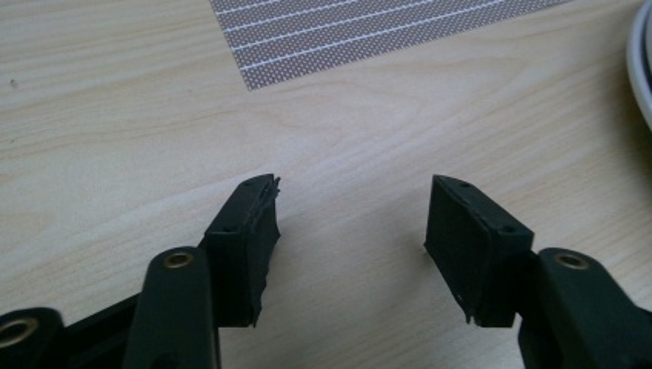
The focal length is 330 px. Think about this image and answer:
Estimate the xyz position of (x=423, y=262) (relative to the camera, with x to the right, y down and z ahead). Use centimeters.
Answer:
(3.2, 2.6, 11.0)

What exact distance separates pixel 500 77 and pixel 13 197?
19.6 cm

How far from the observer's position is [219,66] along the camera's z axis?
0.473ft

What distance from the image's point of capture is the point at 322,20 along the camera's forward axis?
0.160 metres

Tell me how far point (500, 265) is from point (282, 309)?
0.063 meters

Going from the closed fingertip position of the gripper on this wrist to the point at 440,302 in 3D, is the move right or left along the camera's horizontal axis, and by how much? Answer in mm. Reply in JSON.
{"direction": "right", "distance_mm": 26}

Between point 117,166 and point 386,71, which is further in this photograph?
point 386,71

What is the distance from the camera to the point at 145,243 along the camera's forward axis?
10.9cm

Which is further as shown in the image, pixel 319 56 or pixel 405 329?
pixel 319 56

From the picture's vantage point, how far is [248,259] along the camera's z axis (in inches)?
2.75

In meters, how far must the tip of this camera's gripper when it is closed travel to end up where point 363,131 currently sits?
0.034

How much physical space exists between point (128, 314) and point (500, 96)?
6.02 inches

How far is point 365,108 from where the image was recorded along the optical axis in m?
0.137

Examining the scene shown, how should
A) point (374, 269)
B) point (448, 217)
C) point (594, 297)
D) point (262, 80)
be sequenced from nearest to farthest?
point (594, 297) → point (448, 217) → point (374, 269) → point (262, 80)

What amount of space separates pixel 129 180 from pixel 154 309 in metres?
0.080

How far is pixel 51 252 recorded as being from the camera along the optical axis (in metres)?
0.106

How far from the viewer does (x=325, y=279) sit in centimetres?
10.6

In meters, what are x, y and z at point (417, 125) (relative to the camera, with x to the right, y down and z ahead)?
(0.037, -0.024, 0.135)

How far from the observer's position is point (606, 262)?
11.3cm

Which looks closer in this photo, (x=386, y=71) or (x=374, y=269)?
(x=374, y=269)

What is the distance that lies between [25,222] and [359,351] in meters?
0.116

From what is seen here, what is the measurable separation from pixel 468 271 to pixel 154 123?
121mm

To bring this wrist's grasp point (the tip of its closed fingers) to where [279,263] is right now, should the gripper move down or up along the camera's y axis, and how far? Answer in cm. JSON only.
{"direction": "down", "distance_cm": 1.8}

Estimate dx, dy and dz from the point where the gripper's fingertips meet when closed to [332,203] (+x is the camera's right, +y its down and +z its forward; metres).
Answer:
(-0.007, -0.001, 0.004)

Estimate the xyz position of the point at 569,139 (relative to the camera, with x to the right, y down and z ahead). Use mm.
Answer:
(100, -19, 135)

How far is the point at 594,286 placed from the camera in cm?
5.8

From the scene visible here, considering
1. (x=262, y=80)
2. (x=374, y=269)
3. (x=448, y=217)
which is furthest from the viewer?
(x=262, y=80)
